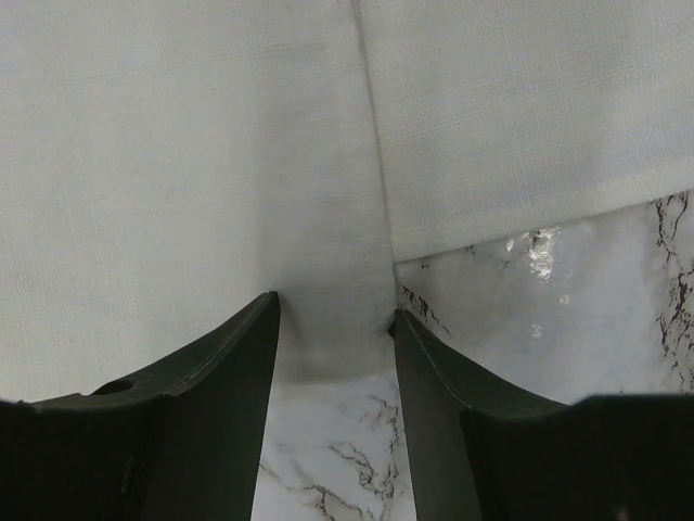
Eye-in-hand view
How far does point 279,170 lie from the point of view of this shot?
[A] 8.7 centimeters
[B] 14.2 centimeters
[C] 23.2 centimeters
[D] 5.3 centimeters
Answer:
B
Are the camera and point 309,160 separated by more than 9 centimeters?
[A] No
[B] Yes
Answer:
B
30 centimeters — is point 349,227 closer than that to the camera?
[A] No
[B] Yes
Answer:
B
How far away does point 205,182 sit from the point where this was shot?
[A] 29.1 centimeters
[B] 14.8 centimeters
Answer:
B
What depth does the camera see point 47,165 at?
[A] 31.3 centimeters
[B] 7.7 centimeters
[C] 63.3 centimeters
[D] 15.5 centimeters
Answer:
D
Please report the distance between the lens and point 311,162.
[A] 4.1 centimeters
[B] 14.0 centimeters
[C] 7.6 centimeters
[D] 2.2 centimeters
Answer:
B
